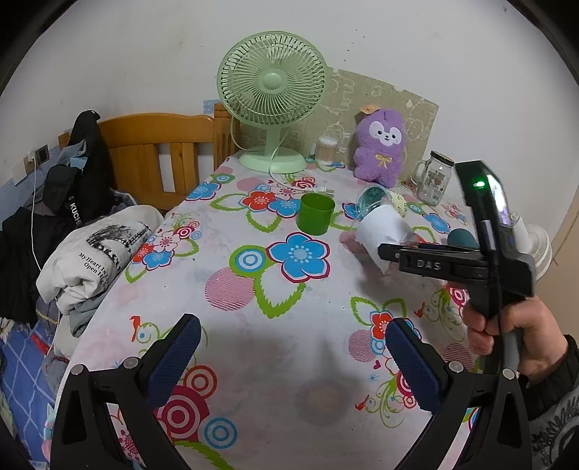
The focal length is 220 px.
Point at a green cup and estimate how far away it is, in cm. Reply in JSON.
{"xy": [314, 222], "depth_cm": 32.3}
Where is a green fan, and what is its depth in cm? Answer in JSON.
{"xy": [272, 75], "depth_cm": 31.2}
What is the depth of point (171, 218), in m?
0.321
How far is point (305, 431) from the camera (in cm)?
13.9
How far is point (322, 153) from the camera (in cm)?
57.4
